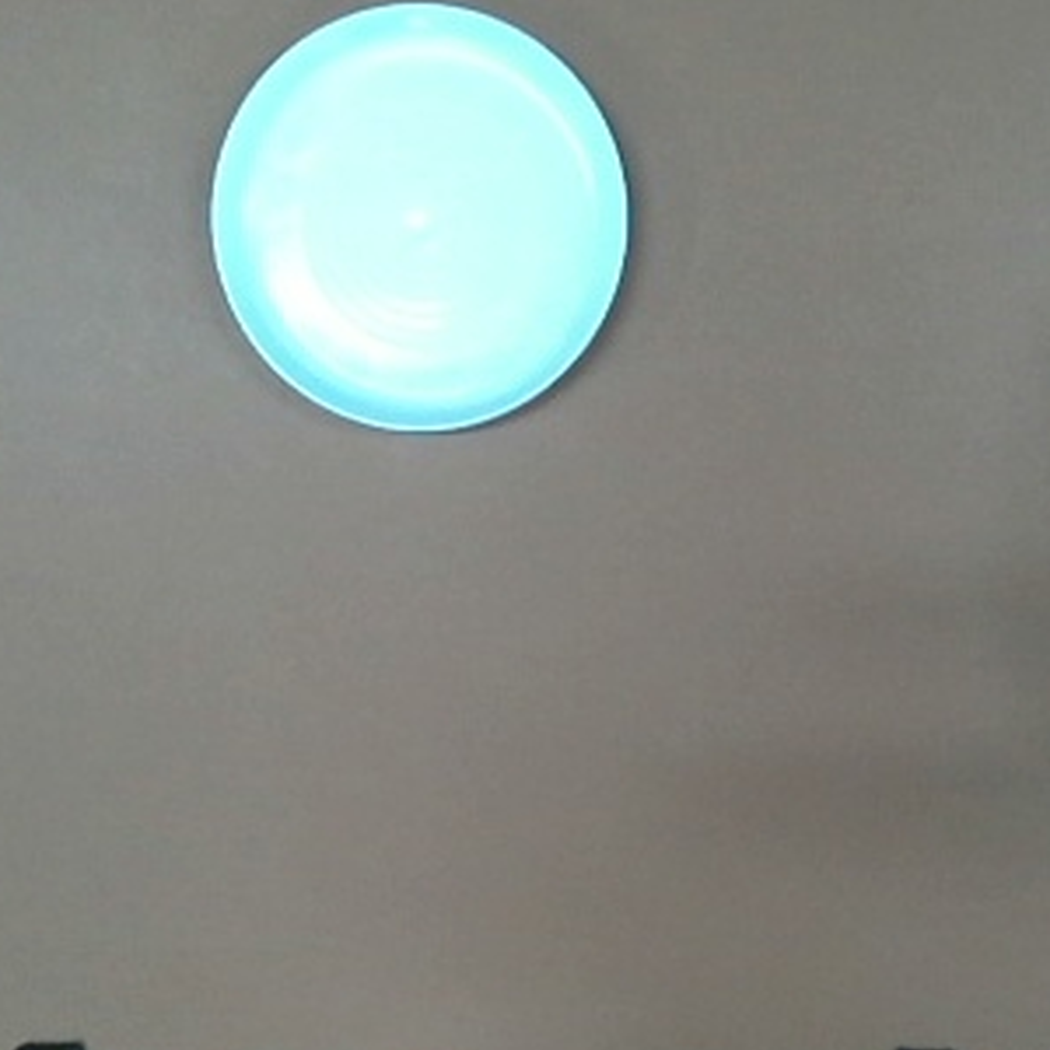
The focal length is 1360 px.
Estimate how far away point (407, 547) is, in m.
0.641
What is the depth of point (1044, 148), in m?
0.611
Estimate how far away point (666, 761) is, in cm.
65.4
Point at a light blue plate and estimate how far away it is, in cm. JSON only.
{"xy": [418, 180], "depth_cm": 61.0}
